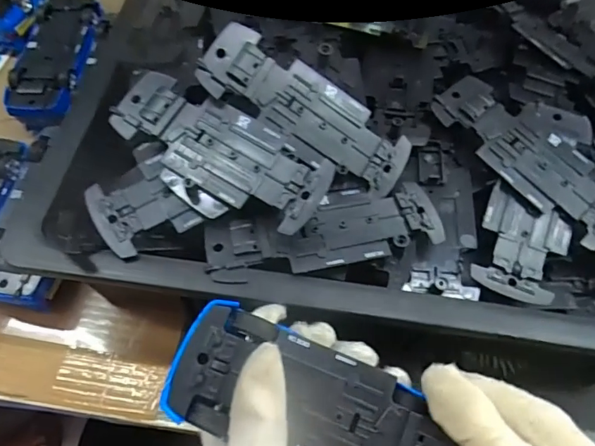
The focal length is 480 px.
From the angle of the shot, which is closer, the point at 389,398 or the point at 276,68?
the point at 389,398

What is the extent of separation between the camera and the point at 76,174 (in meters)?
0.278

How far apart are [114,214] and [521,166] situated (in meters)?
0.233

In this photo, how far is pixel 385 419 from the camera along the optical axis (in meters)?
0.194

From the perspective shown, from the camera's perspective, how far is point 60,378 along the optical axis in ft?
0.997

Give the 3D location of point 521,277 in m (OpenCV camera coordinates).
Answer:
(0.125, 0.030, 0.265)

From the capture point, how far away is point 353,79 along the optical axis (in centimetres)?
31.0

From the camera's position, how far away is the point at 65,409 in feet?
0.975

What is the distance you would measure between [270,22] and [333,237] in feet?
0.560

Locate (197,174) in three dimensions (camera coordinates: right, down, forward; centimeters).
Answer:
(-5.4, -2.6, 25.6)

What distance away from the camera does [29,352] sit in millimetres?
313

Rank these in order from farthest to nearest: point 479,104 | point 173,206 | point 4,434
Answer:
point 4,434 > point 479,104 > point 173,206

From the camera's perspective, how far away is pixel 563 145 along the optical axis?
0.288m

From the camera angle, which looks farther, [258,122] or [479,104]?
[479,104]

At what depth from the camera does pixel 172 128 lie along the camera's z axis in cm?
26.4

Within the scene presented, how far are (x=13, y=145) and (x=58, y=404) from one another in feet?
0.613

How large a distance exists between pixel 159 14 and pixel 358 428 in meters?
0.300

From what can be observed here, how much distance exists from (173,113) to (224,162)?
0.140ft

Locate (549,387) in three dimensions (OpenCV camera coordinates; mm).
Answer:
(167, 110, 316)

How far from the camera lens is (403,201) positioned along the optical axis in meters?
0.271

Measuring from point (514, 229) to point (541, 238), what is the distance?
0.015m

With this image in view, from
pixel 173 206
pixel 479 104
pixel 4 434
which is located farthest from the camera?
pixel 4 434

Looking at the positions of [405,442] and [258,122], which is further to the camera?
[258,122]
